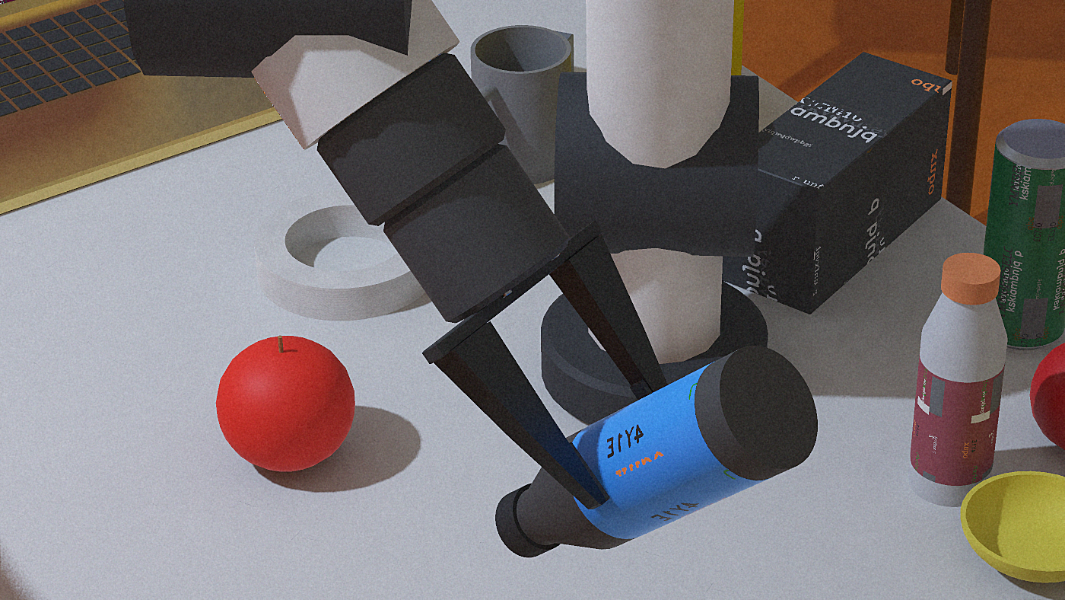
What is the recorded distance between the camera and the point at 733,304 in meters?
1.46

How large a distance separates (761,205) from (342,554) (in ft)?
1.15

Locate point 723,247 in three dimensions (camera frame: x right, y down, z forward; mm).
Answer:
(106, -29, 1356)

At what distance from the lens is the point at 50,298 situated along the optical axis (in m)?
1.53

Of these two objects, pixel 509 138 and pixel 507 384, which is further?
pixel 509 138

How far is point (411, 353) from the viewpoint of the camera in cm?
148.0

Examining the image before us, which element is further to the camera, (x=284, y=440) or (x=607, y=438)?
(x=284, y=440)

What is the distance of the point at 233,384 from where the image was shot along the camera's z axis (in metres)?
1.35

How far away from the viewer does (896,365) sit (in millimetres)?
1464

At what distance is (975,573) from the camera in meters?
1.31

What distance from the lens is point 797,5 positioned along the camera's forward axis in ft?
10.31

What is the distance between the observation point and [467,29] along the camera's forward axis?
1817mm

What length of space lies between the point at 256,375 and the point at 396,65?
418 millimetres

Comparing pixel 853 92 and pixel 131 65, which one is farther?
pixel 131 65

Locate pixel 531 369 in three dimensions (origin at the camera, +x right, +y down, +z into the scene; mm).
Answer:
(-1, 42, 1465)

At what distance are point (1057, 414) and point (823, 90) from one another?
0.29m

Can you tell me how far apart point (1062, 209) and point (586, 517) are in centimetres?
51.5
